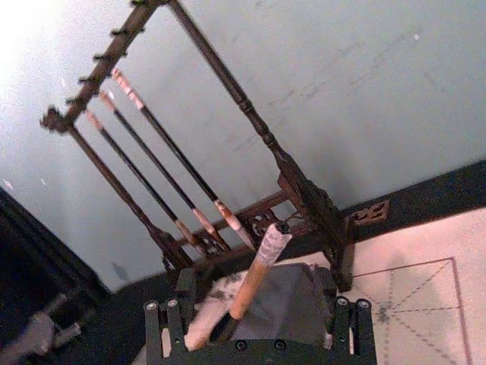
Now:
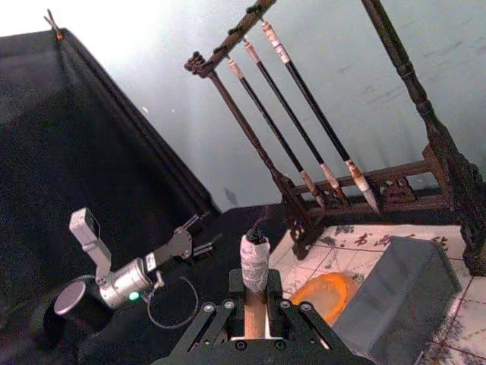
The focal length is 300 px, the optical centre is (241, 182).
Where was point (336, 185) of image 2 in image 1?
[211, 230]
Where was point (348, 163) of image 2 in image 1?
[217, 203]
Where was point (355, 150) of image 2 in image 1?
[231, 196]
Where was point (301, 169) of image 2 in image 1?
[175, 219]
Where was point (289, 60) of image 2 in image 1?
[144, 105]
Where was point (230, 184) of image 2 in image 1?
[117, 257]
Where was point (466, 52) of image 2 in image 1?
[299, 99]
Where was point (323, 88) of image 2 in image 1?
[193, 140]
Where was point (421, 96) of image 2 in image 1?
[265, 130]
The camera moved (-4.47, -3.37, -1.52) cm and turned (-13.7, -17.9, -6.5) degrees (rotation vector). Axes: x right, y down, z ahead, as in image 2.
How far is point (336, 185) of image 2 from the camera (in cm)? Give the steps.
Match in image 1: (211, 230)
Lens distortion: small
With the camera's turn undone = (211, 230) rotated by (13.7, 17.9, 6.5) degrees = (305, 159)
Parallax in x = 305 - 336 = -31 px
Pixels from centre = 305 - 241 = 64 px
Depth = (focal length × move right - pixels from centre × move ahead) / parallax = (300 × (-4.47) - 64 × (-1.52)) / (-31) = (-1341 - (-97.28)) / (-31) = -1243.72 / (-31) = 40.1 cm
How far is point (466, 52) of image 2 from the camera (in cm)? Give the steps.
Match in image 1: (299, 99)
Lens distortion: small
With the camera's turn undone = (299, 99) rotated by (13.7, 17.9, 6.5) degrees = (436, 12)
Parallax in y = 12 - 52 = -40 px
Pixels from centre = 12 - 182 = -170 px
Depth = (focal length × move down - pixels from centre × move ahead) / parallax = (300 × (-3.37) - (-170) × (-1.52)) / (-40) = (-1011 - 258.4) / (-40) = -1269.4 / (-40) = 31.7 cm
